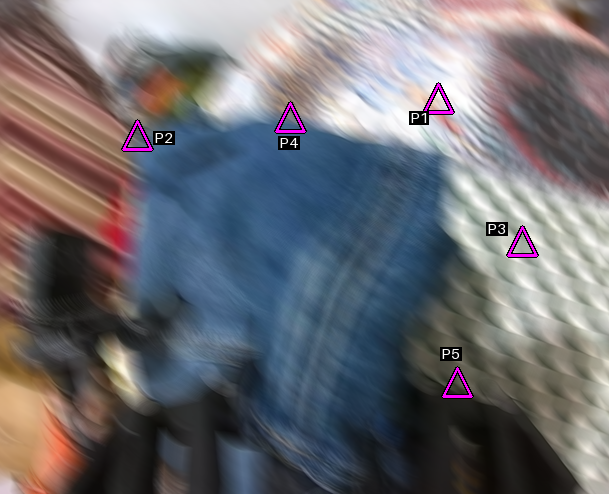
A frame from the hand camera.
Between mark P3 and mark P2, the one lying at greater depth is mark P2.
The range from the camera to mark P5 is 14.5 cm.
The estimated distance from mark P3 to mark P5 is 10.3 cm.
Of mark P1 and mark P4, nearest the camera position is mark P1.
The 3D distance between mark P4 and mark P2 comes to 162.8 cm.
